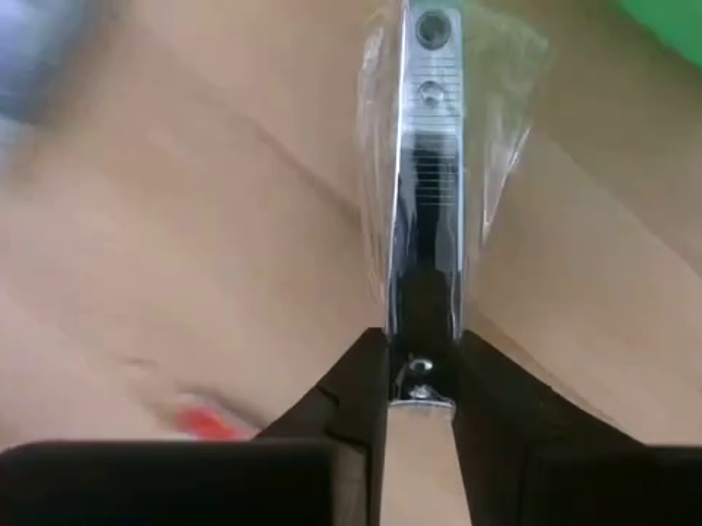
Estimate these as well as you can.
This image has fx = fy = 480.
I'd like the distance from the camera to the wrapped nail clipper at [420, 174]. Use a full sentence.
=> In camera coordinates, the wrapped nail clipper at [420, 174] has a depth of 3.6 inches.
I'd like the distance from the camera to the spot at [29, 231]. Use a full sentence.
=> In camera coordinates, the spot at [29, 231] has a depth of 5.8 inches.
I'd like the distance from the camera to the spot at [12, 44]. Use a full sentence.
=> In camera coordinates, the spot at [12, 44] has a depth of 5.1 inches.
I'd like the distance from the camera to the spot at [319, 243]. Use a full sentence.
=> In camera coordinates, the spot at [319, 243] has a depth of 5.1 inches.
I'd like the distance from the camera to the spot at [606, 31]. Use a full sentence.
=> In camera coordinates, the spot at [606, 31] has a depth of 4.1 inches.
I'd like the distance from the camera to the spot at [198, 111]. Use a full sentence.
=> In camera coordinates, the spot at [198, 111] has a depth of 5.1 inches.
how far away is the spot at [315, 284] from the camera in this shot
Use a full sentence.
=> By my estimate, the spot at [315, 284] is 5.2 inches from the camera.
